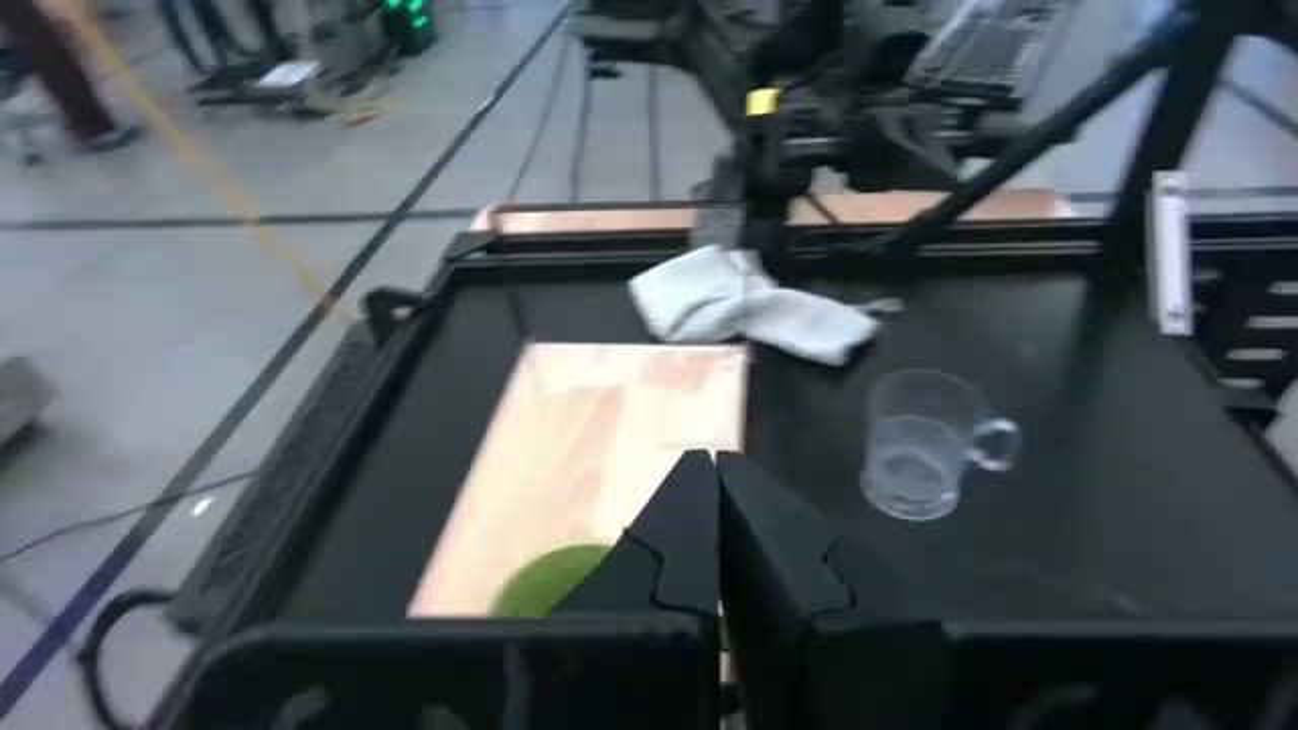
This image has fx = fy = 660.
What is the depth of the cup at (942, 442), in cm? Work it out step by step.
Real size ≈ 10.7 cm
Edge pixels: (935, 518), (949, 375)
Size in pixels = sqrt((949 - 935)^2 + (518 - 375)^2) = 144 px
Distance from the camera = focal length * real size / size in pixels = 660 * 10.7 / 144 = 49.0 cm
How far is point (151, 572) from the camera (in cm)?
159.3
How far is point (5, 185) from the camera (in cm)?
363.2
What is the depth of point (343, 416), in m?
0.616
